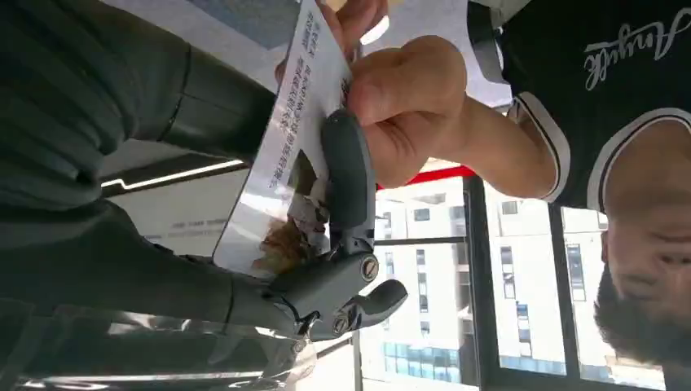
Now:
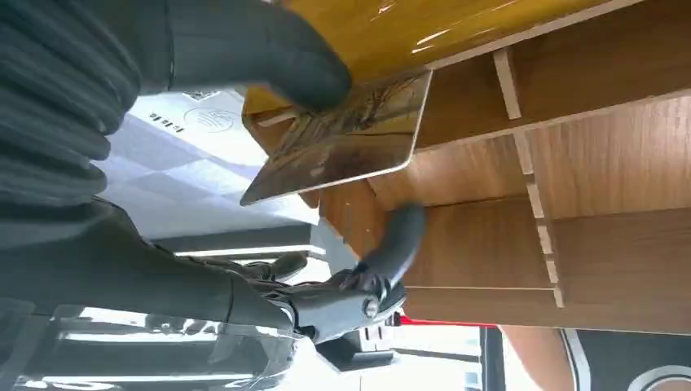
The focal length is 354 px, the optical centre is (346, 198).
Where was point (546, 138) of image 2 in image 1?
out of view
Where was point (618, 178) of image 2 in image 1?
out of view
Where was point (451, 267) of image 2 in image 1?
out of view
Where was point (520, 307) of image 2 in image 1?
out of view
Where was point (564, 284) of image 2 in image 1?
out of view
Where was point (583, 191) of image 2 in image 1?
out of view
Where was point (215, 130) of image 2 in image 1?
out of view
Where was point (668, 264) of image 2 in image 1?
out of view
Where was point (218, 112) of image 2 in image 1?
out of view
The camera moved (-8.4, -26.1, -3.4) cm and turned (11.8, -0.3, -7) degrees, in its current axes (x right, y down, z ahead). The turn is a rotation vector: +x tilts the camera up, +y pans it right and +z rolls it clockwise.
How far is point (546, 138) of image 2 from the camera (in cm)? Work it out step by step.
Match in image 1: out of view, so can't triangulate
Estimated depth ≈ 16.4 cm
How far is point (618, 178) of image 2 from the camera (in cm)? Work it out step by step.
Match in image 1: out of view, so can't triangulate
Estimated depth ≈ 17.3 cm
